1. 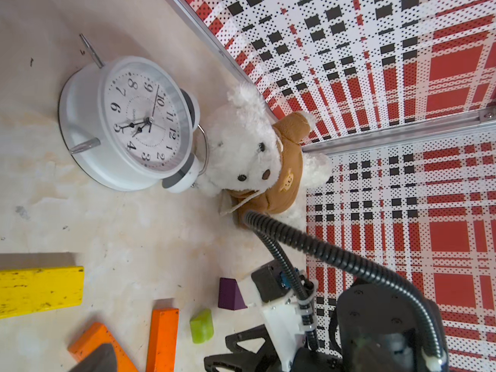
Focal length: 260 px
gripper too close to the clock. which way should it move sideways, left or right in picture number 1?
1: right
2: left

1: right

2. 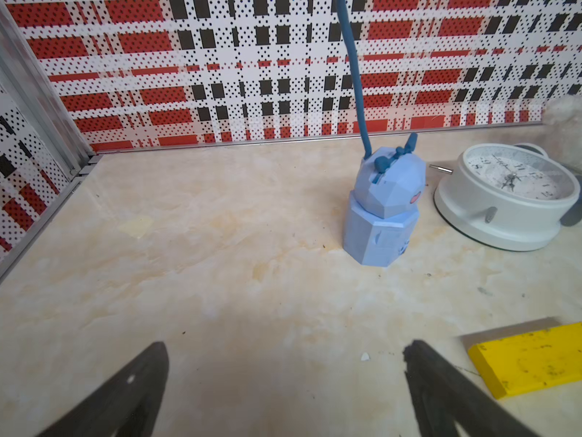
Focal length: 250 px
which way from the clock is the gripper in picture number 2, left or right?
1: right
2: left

2: left

